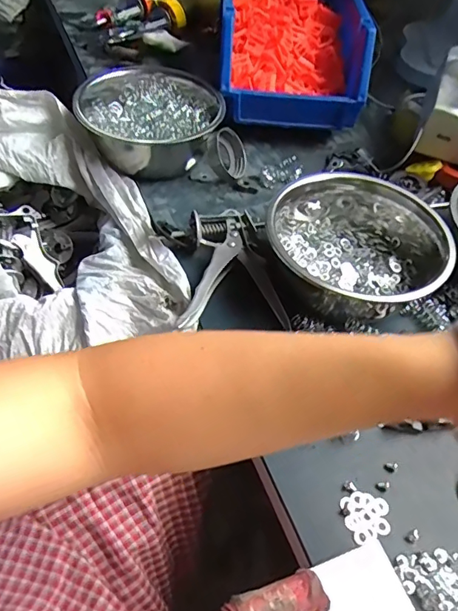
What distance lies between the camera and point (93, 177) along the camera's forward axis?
0.572 m

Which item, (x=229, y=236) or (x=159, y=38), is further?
(x=159, y=38)

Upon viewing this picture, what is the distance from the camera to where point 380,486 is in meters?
0.385

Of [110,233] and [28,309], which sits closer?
[28,309]

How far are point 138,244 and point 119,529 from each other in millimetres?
292

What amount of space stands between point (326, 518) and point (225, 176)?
414 millimetres

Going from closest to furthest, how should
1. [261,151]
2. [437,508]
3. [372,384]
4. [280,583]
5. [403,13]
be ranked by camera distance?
[372,384] < [280,583] < [437,508] < [261,151] < [403,13]

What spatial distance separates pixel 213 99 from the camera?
578mm

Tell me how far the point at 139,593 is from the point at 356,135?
643 millimetres

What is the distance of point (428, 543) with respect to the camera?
35.9 cm

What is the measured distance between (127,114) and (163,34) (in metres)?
0.192

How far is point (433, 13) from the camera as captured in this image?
897 mm

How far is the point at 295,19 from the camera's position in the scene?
669 millimetres

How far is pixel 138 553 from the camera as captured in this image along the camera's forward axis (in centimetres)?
43.3

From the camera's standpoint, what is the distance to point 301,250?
0.523 meters

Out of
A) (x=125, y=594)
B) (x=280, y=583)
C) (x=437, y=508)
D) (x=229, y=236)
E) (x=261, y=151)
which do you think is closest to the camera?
(x=280, y=583)

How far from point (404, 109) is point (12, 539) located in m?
0.723

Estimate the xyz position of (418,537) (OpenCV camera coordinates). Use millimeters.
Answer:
(146, 178, 361)

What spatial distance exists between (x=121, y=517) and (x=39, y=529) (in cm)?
7.1

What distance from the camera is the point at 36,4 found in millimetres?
882

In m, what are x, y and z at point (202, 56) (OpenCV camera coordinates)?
(-0.039, -0.362, 0.698)

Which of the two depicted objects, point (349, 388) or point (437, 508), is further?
point (437, 508)

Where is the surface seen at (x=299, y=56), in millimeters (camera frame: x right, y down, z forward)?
(96, -336, 650)
